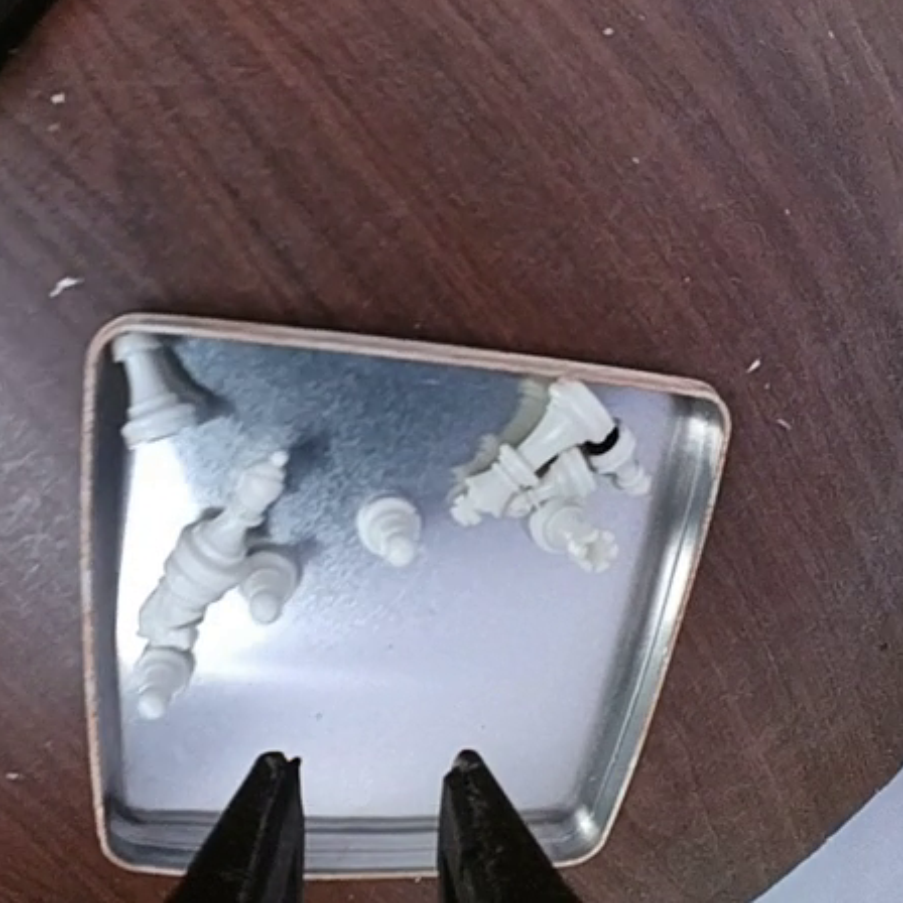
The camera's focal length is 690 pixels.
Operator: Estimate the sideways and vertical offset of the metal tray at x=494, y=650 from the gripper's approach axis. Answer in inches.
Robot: Right: 1.5 in / down: 2.0 in
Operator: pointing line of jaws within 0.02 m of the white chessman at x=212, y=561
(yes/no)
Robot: No
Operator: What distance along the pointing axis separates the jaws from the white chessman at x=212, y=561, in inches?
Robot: 2.6 in
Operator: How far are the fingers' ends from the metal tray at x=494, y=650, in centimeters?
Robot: 10.5 cm
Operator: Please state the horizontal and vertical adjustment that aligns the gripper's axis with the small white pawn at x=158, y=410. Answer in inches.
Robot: Left: 1.9 in / up: 1.0 in
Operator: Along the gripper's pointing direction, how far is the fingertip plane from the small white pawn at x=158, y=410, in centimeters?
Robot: 7.8 cm
